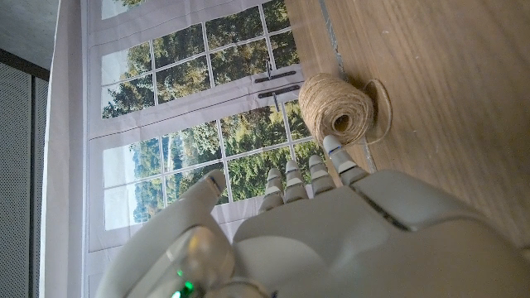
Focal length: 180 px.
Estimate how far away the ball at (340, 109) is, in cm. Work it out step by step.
Physical size ≈ 8.2 cm
Endpoints: (300, 109), (373, 109)
Size in pixels = 373 − 300 = 73 px
Distance = focal length × physical size / size in pixels = 180 × 8.2 / 73 = 20.2 cm
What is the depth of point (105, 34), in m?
0.696
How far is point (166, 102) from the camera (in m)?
0.604
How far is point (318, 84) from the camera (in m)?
0.223
